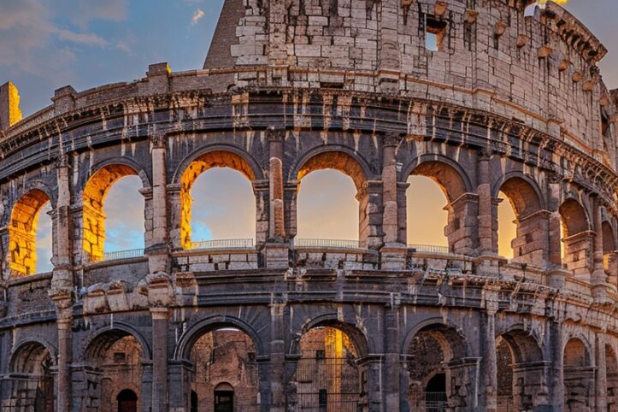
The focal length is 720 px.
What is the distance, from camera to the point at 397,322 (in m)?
18.4

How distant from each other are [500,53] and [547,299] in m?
7.54

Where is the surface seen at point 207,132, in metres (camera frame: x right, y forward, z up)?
(-2.74, 19.27, 1.96)

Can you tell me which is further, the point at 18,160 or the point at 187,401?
the point at 18,160

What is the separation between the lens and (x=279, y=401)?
17489 millimetres

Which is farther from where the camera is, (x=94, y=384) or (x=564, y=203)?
(x=564, y=203)

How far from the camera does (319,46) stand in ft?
65.9

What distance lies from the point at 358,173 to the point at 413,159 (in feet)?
5.02

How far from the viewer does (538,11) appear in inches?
945

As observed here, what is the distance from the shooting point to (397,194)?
763 inches

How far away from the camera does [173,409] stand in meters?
17.7

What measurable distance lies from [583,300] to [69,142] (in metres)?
16.1

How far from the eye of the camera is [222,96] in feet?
62.4

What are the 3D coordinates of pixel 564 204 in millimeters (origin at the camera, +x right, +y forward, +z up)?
(8319, 24036, 32)

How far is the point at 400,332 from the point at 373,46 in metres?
7.97

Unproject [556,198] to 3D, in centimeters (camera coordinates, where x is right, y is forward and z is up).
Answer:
(752, 2246, 21)

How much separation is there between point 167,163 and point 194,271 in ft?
10.2

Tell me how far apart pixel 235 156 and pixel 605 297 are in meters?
12.8

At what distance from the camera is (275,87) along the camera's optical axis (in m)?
18.9

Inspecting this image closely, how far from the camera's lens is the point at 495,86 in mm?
22027

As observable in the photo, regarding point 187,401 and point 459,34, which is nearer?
point 187,401
